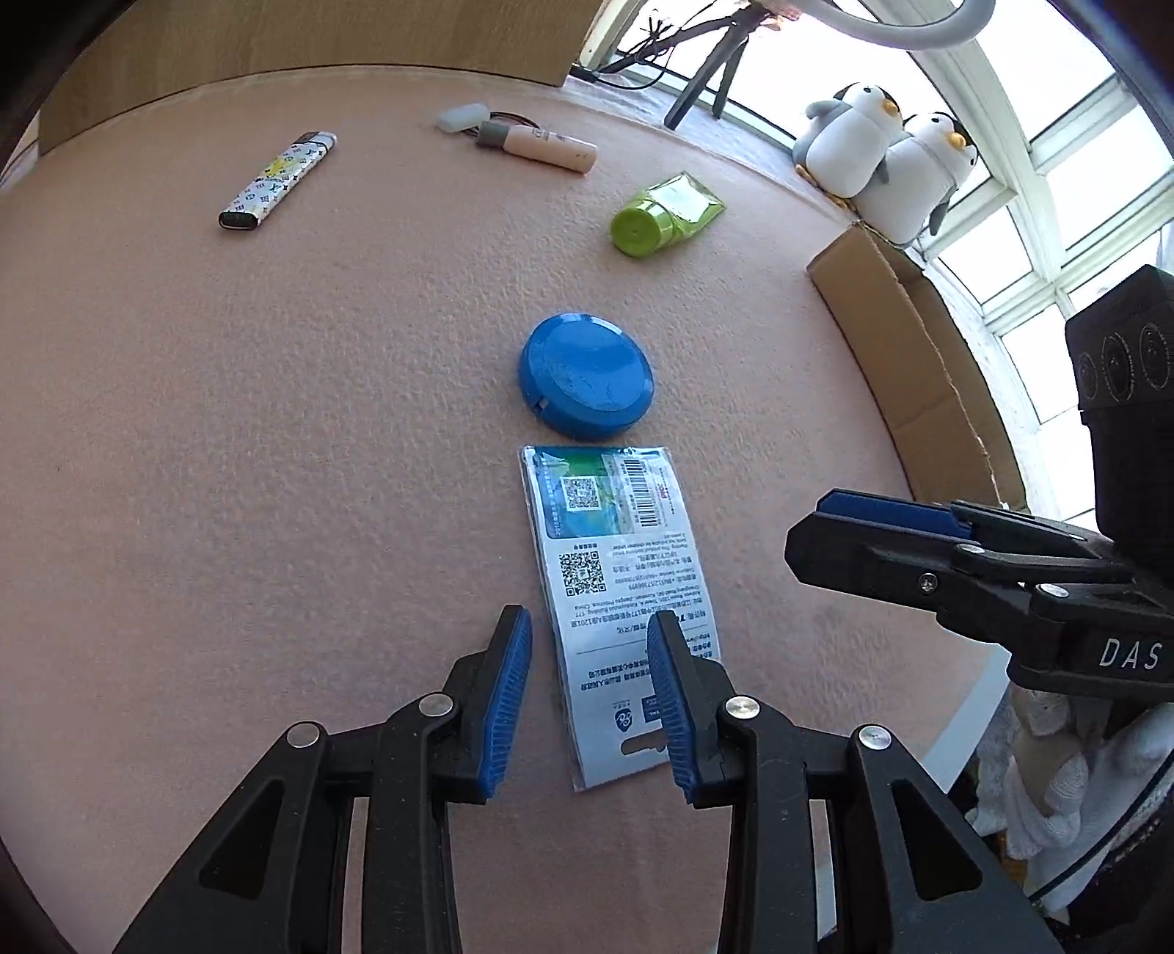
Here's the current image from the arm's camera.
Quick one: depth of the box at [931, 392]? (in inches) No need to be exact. 9 inches or so.
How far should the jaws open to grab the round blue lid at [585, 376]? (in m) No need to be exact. About 0.05 meters.
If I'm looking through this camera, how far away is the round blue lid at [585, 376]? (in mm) Roughly 151 millimeters.
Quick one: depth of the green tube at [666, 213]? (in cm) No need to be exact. I'd say 20 centimeters.
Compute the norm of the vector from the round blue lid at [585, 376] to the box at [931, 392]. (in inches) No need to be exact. ~10 inches
